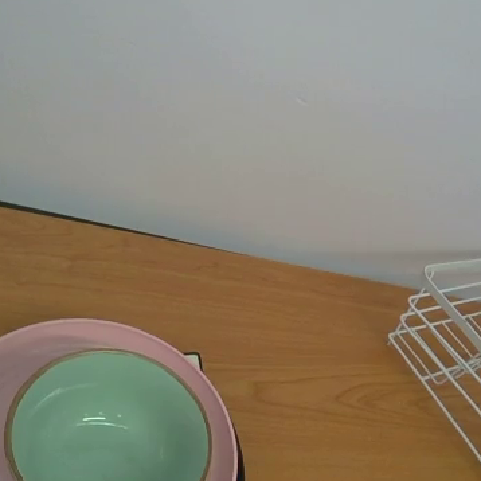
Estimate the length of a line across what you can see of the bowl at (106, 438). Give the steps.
True span ≈ 11.7 cm
Edge pixels: (6, 442), (210, 442)
Apparent span = 210 − 6 = 204 px
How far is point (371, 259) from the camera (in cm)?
68.7
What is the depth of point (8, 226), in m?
0.526
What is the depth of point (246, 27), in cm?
46.1
